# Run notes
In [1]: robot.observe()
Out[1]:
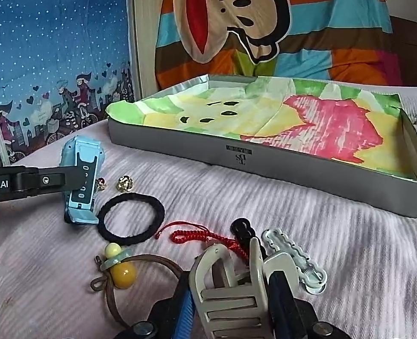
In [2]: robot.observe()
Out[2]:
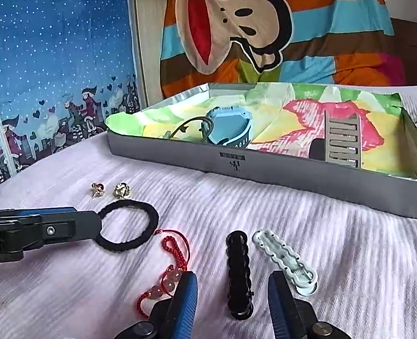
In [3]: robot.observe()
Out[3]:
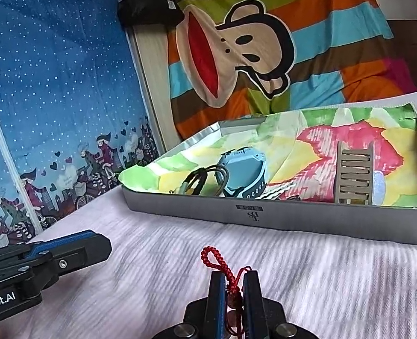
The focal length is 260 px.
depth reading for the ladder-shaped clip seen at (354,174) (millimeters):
168
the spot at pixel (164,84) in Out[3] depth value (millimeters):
1456
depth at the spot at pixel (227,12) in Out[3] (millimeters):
1428
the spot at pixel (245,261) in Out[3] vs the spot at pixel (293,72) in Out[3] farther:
spot at pixel (293,72) in Out[3]
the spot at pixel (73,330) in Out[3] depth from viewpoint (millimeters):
148
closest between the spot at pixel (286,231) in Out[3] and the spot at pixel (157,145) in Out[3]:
spot at pixel (286,231) in Out[3]
